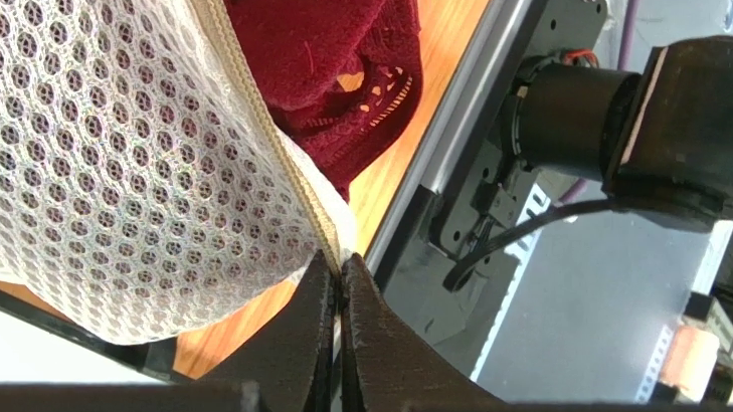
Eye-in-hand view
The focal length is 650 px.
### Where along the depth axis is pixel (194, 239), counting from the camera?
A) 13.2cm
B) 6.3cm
A

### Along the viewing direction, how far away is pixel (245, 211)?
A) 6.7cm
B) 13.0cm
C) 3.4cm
B

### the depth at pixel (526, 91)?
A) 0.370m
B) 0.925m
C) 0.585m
A

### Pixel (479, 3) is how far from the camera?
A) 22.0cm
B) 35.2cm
B

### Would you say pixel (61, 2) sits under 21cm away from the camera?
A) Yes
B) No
A

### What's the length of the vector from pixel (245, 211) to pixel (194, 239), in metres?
0.012m

